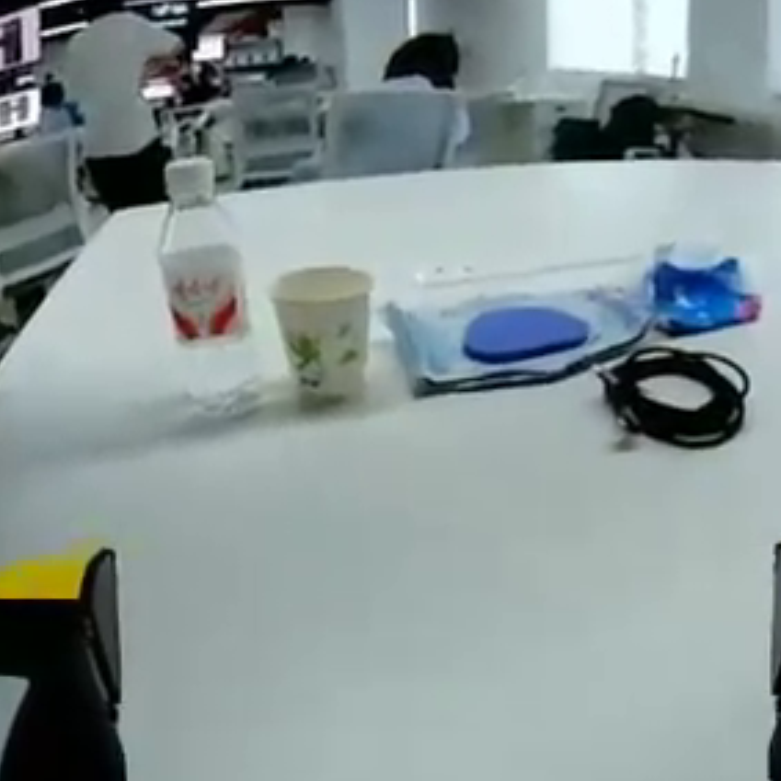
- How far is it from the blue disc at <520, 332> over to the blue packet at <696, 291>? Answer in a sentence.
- The straight-line distance between the blue disc at <520, 332> and the blue packet at <696, 291> is 19.9cm.
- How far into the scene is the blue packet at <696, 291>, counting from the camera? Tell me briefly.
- The blue packet at <696, 291> is at a depth of 53.5cm.
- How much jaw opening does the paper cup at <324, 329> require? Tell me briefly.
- The paper cup at <324, 329> is approximately 6.0cm in width.
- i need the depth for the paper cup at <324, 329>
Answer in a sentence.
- Looking through the camera, the paper cup at <324, 329> is about 39.0cm away.
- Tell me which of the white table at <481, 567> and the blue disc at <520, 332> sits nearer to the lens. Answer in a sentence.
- Between the white table at <481, 567> and the blue disc at <520, 332>, the lens is nearest to the white table.
